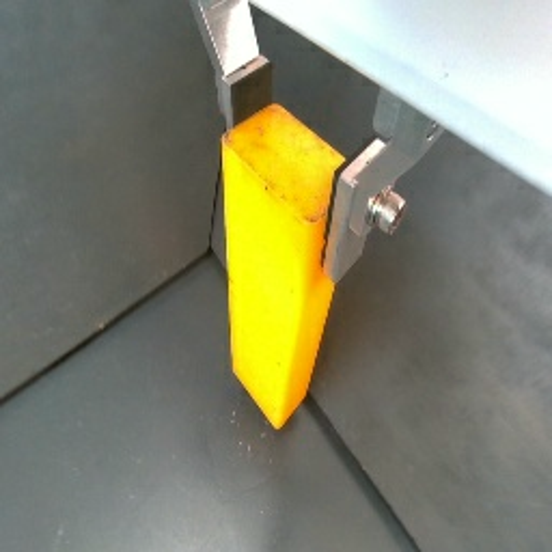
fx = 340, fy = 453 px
How far would I have to move to get from the spot at pixel 95,126 to the spot at pixel 115,190 in a straight line? (Unit: mm) Answer: 39 mm
Quick one: the spot at pixel 52,494 or the spot at pixel 95,126, which is farther out from the camera? Answer: The spot at pixel 95,126
Say which is nearer to the lens: the spot at pixel 229,440 or the spot at pixel 201,171. Answer: The spot at pixel 229,440
Along the viewing direction, how far away is the spot at pixel 315,121? (Unit: mm) Answer: 272 mm
Report the depth value at the spot at pixel 212,287. (Unit: mm) Answer: 309 mm
Report the depth value at the spot at pixel 115,190. (Unit: mm) Answer: 272 mm
